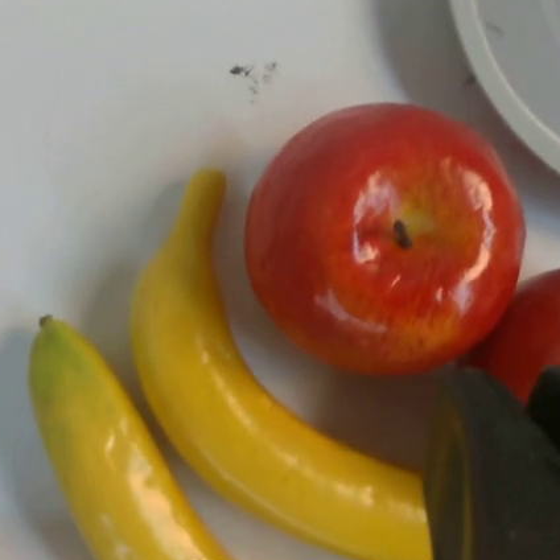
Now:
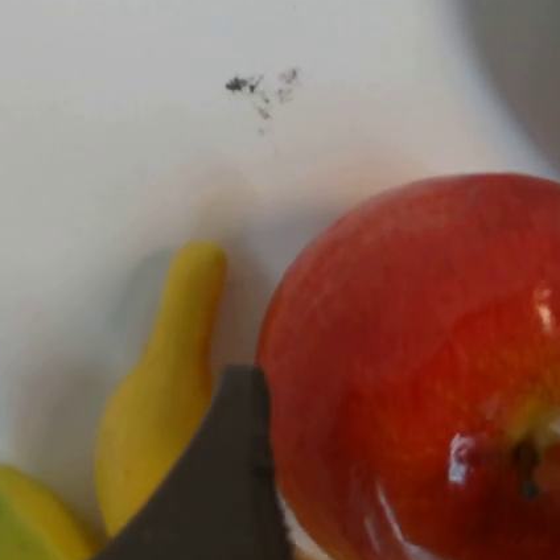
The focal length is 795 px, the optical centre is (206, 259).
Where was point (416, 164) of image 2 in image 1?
hidden
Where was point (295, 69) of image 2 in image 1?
[274, 62]
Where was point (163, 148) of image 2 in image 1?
[186, 110]
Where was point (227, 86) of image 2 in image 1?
[231, 71]
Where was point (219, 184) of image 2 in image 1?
[222, 135]
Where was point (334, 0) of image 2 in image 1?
[300, 20]
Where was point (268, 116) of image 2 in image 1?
[256, 92]
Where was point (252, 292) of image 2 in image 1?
[242, 210]
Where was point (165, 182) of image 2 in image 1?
[186, 133]
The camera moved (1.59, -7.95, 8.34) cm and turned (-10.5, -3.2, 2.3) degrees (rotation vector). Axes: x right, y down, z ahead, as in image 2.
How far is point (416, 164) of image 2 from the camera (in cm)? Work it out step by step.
Same point in image 1: hidden, so can't triangulate
Estimated depth ≈ 18.7 cm
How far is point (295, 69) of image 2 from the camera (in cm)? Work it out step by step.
Same point in image 1: (274, 62)
Lens distortion: small
Corrected for the turn = (274, 62) rotated by (10.5, 3.2, -2.3) degrees = (314, -108)
Parallax in y = -108 - 69 = -177 px
Pixels from centre = -108 - 259 = -367 px
Depth = (focal length × move down - pixels from centre × move ahead) / parallax = (795 × (-7.95) - (-367) × 8.34) / (-177) = (-6320.25 - (-3060.78)) / (-177) = -3259.47 / (-177) = 18.4 cm
